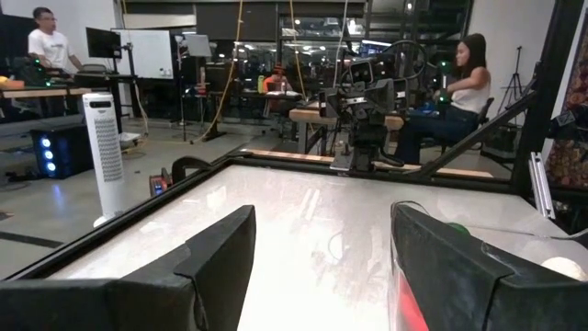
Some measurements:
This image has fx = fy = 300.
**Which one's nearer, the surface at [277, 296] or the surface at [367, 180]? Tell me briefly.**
Looks like the surface at [277, 296].

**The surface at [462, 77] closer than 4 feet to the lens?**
No.

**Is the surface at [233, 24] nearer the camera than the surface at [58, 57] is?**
No.

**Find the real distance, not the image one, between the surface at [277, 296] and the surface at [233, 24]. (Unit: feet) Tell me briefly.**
16.9 feet or so.

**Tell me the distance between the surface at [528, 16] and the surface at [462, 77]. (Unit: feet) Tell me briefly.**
10.8 feet

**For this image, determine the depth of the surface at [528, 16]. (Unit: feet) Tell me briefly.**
Depth: 14.1 feet.

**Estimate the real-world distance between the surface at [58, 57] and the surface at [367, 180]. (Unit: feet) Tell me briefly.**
Straight line: 14.0 feet.

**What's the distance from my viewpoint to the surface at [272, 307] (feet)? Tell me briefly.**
The surface at [272, 307] sits about 1.1 feet away.

